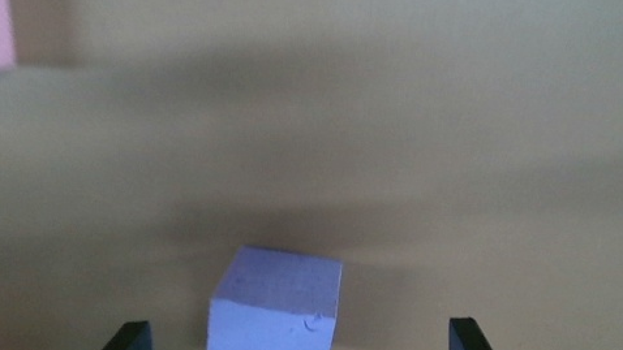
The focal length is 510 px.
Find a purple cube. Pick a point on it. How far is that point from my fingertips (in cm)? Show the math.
Where the fingertips would meet: at (302, 325), depth ≈ 16.4 cm
Purple cube: at (275, 297), depth ≈ 25.4 cm
Ahead = object depth − fingertip depth = 25.4 − 16.4 = 9.0 cm
Right of the fingertips ≈ -1.9 cm
Down from the fingertips ≈ 1.8 cm
Straight-line distance = √(ahead² + right² + down²) = √(9.0² + (-1.9)² + 1.8²) = 9.4 cm
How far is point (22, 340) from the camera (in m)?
0.33
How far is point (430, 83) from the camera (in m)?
0.27
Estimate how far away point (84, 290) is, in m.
0.32
